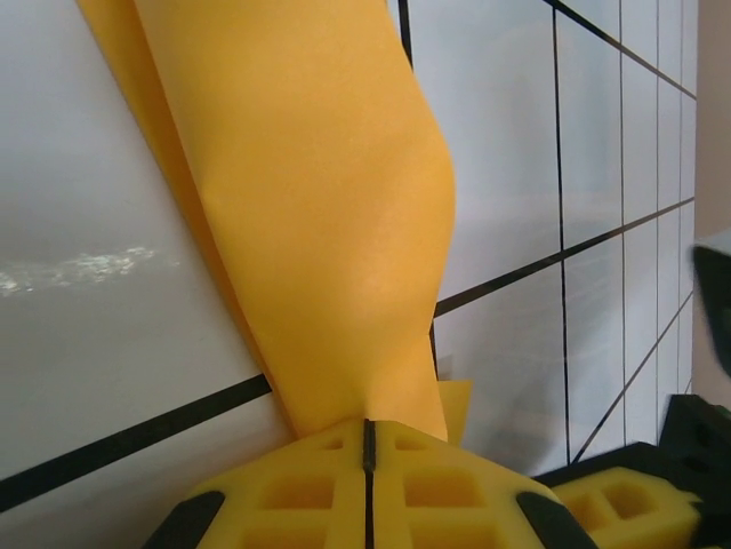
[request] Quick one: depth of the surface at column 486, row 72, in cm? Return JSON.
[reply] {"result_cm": 13.8}
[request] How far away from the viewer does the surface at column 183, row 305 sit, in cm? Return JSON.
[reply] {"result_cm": 7.1}
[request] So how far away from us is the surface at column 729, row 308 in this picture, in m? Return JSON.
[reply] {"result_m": 0.104}
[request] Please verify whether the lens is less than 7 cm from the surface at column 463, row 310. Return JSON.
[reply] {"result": false}
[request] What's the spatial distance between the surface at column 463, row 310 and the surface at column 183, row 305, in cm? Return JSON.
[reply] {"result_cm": 8.5}
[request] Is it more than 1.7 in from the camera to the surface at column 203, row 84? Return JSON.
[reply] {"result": true}
